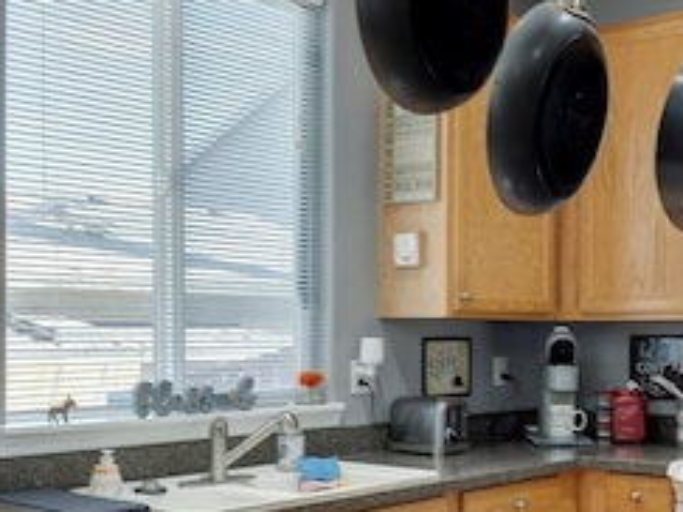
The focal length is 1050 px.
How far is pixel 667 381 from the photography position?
3.64 metres

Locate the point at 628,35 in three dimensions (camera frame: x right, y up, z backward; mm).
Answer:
(1018, 790, -3676)

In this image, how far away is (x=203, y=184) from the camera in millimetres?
3223

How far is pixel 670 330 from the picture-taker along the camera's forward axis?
12.6ft

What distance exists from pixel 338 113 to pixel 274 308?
673 mm

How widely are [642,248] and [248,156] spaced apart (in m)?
1.37

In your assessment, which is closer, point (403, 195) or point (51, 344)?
point (51, 344)

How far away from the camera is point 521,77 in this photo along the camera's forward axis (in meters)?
1.09

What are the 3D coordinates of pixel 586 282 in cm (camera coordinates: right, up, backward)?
(89, -9, -376)

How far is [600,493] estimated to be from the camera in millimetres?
3268

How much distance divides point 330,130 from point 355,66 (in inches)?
9.6

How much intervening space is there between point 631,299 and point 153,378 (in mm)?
1636

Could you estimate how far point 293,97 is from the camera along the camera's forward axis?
3.47 metres

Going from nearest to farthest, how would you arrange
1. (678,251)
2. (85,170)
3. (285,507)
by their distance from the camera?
(285,507) → (85,170) → (678,251)

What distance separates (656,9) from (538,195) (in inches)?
122

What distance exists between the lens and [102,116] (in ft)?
9.84

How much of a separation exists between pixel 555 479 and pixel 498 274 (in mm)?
734

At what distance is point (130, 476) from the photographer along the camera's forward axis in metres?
2.90

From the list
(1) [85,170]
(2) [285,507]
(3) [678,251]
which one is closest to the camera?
(2) [285,507]

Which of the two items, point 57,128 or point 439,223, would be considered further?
point 439,223

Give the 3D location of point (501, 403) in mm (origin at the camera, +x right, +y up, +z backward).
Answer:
(625, -577, -4057)

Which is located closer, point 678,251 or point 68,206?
point 68,206

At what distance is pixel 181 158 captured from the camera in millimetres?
3177
